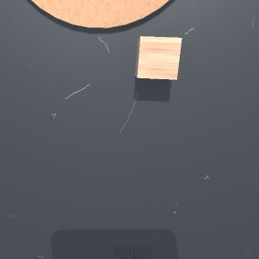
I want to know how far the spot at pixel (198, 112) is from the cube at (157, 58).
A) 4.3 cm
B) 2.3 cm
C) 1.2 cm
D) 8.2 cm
A
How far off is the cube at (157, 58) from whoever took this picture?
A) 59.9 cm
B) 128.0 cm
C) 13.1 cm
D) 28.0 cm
C
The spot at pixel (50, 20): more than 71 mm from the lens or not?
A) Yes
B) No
A
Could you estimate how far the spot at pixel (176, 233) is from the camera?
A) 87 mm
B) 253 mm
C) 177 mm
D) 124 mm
C
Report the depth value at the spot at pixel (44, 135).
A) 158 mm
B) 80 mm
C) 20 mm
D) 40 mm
A
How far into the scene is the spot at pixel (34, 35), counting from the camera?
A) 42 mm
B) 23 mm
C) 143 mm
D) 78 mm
C
